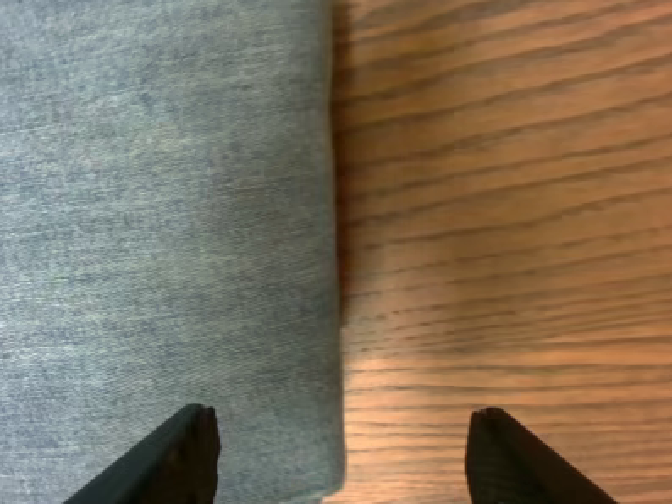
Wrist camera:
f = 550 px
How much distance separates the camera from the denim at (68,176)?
about 16.8 centimeters
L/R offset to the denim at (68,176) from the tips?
left 8.4 centimeters
